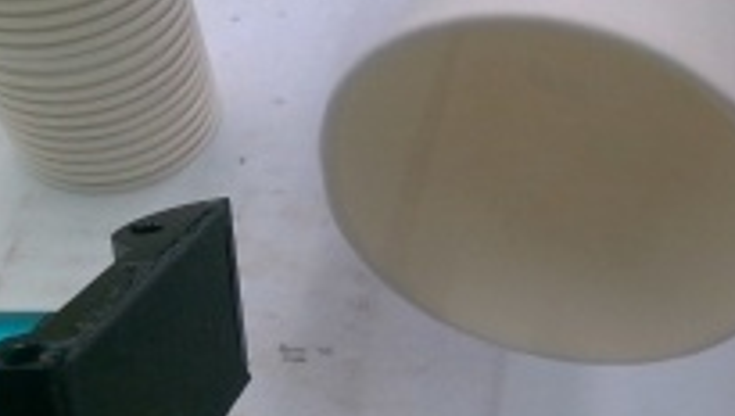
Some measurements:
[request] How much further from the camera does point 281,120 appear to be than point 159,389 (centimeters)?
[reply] 22.4 centimetres
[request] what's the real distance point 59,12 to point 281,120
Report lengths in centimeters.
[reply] 9.6 centimetres
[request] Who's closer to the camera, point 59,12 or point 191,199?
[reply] Point 59,12
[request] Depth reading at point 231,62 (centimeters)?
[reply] 33.2 centimetres
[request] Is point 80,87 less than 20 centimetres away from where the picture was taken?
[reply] No
